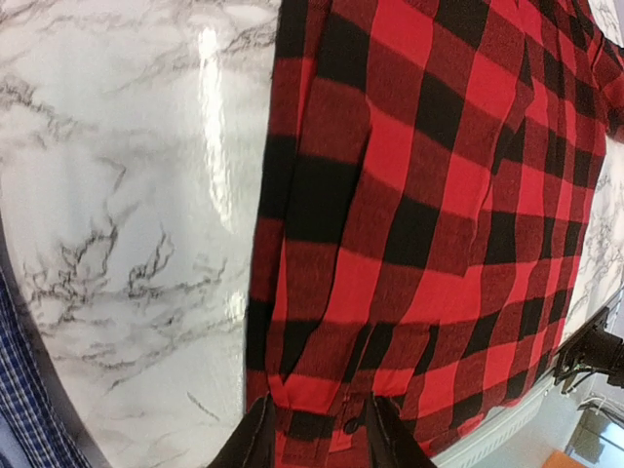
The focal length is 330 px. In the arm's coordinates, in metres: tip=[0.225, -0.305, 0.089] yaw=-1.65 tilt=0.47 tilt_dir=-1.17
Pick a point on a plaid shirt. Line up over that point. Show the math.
Plaid shirt: at (434, 155)
Going straight down, the gripper lands at: (262, 322)
Offset right in the picture ≈ 0.104 m
Offset up in the picture ≈ 0.079 m
Picture right, in the arm's axes = (cos(yaw), sin(yaw)) = (cos(-1.65), sin(-1.65)) = (-0.079, -0.997)
Picture up, in the arm's axes = (-sin(yaw), cos(yaw)) = (0.997, -0.079)
Move = offset right * picture right + offset up * picture up = 0.104 * (-0.079, -0.997) + 0.079 * (0.997, -0.079) = (0.071, -0.110) m
Target = tip + move = (0.225, -0.305) + (0.071, -0.110) = (0.296, -0.415) m
Distance to move = sqrt(0.071^2 + (-0.110)^2) = 0.131 m
Lined up to begin with (within 0.02 m)? 0.131 >= 0.02, so no
